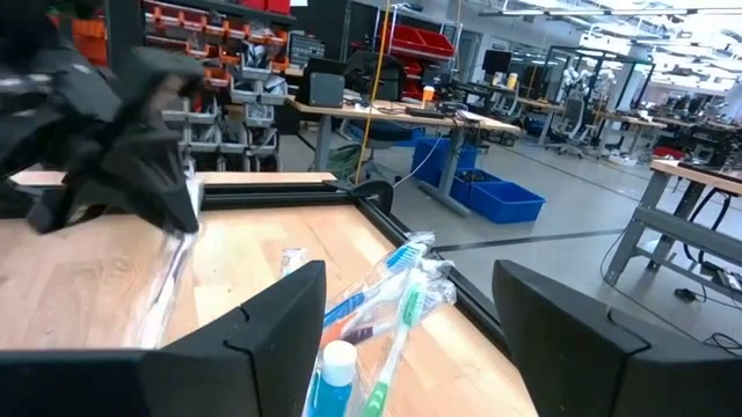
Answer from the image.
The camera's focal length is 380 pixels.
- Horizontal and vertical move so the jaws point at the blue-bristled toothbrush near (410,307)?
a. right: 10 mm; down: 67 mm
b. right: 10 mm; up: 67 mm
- a
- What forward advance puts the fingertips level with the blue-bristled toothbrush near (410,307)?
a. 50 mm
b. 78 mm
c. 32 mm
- b
